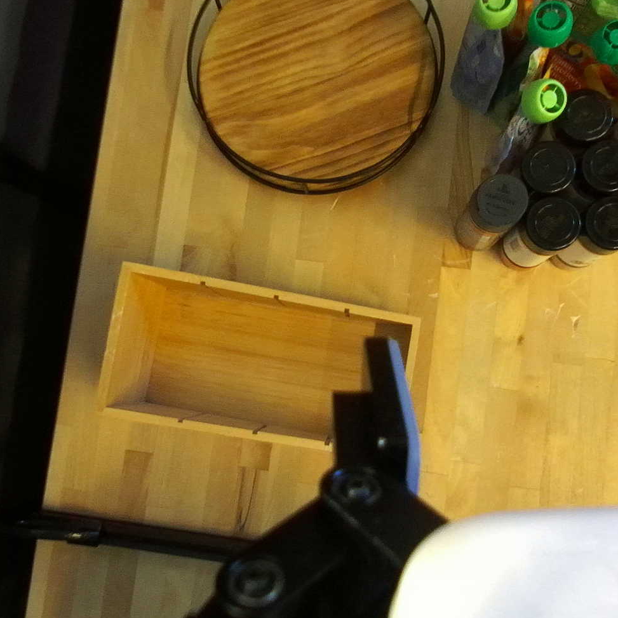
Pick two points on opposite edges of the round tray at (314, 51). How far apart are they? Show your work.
Physical span ≈ 24.9 cm
Opposite edges: (187, 76), (442, 76)
Span in the image = 442 - 187 = 255 px
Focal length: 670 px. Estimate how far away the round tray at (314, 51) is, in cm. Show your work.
Distance from the camera = focal length * physical span / span in the image = 670 * 24.9 / 255 = 65.4 cm
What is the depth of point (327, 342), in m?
0.635
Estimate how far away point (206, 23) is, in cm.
67.4
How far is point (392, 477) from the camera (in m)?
0.107
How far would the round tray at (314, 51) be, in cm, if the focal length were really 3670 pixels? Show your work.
Distance from the camera = focal length * physical span / span in the image = 3670 * 24.9 / 255 = 358.4 cm
